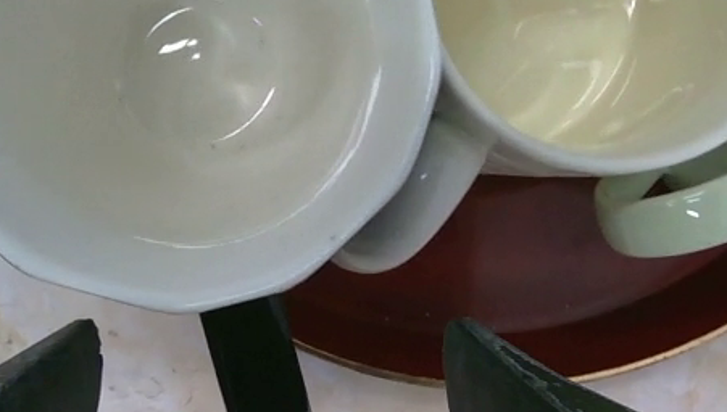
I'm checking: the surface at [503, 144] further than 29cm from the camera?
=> nope
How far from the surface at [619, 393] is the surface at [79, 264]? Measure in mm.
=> They're about 212mm apart.
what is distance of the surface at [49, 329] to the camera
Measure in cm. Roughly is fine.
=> It's roughly 22cm from the lens.
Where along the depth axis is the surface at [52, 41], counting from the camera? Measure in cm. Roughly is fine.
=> It's roughly 11cm from the lens.
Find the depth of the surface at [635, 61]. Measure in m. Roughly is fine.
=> It's about 0.21m away.
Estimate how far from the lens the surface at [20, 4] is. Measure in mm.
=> 107mm or so.
